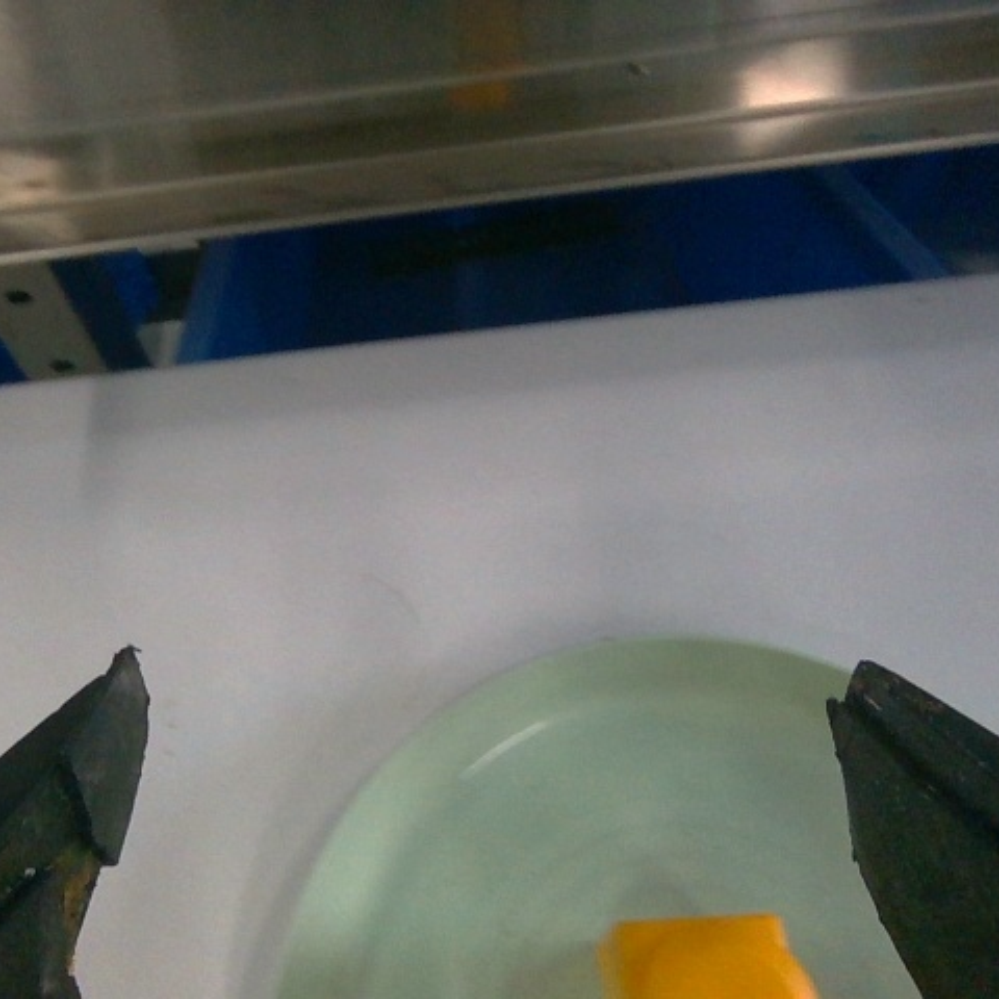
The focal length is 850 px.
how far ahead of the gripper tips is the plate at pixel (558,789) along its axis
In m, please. roughly 0.067 m
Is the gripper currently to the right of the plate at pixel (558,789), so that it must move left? nope
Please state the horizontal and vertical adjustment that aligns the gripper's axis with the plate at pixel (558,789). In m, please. right by 0.029 m / down by 0.091 m
